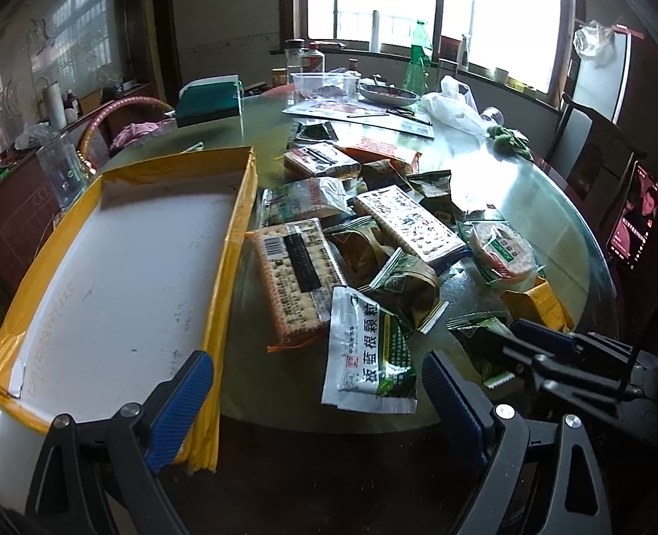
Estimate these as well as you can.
depth at the spot at x=177, y=317	0.18 m
viewer distance to the yellow-rimmed tray at pixel x=230, y=235	0.19 m
true distance the spot at x=307, y=191 to the yellow-rimmed tray at pixel x=230, y=235	0.11 m
